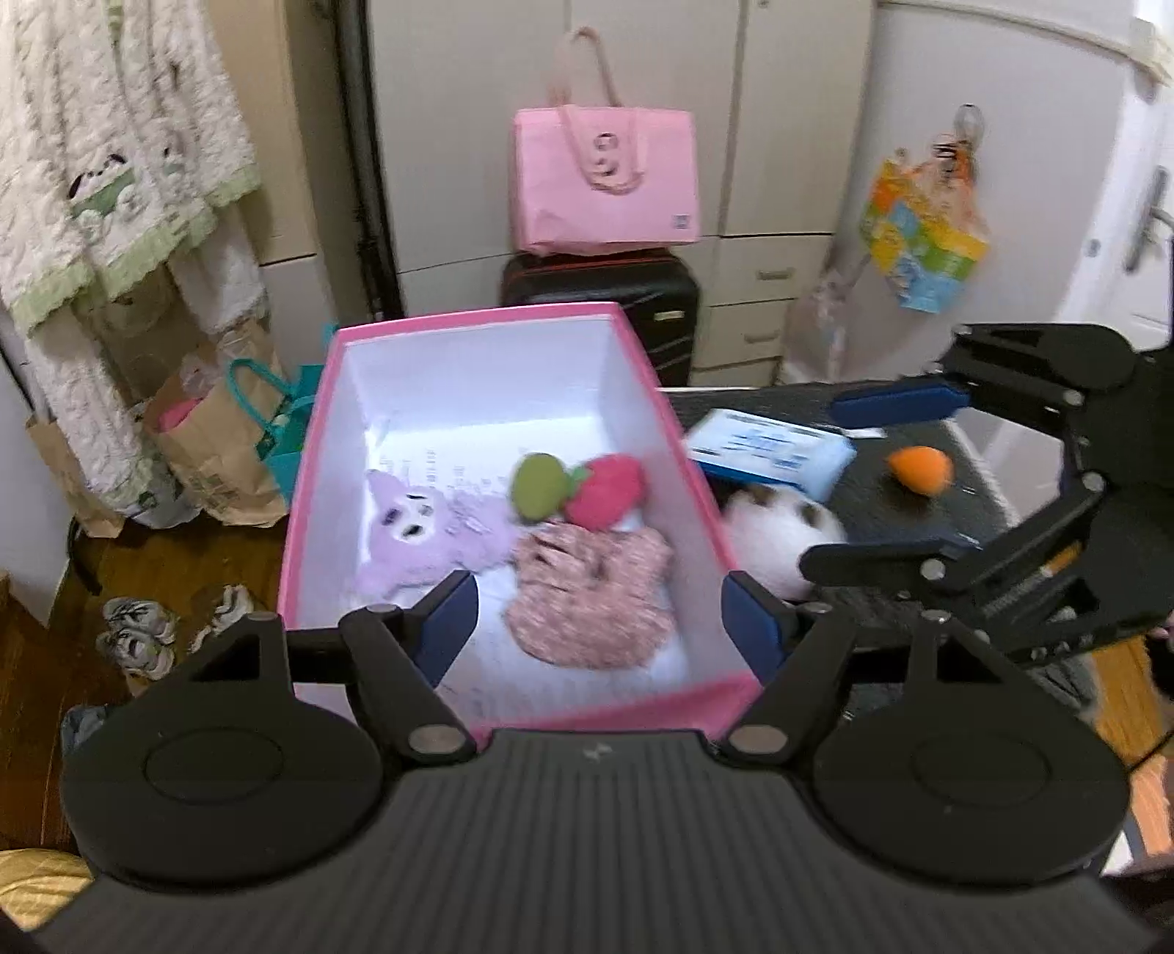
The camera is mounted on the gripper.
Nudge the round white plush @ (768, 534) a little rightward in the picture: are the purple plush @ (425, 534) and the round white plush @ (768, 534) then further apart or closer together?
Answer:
further apart
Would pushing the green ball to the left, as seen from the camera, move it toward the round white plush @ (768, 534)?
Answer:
no
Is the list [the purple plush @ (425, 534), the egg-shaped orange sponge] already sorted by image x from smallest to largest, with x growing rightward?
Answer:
yes
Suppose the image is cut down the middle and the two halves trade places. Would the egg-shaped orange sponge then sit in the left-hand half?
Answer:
yes
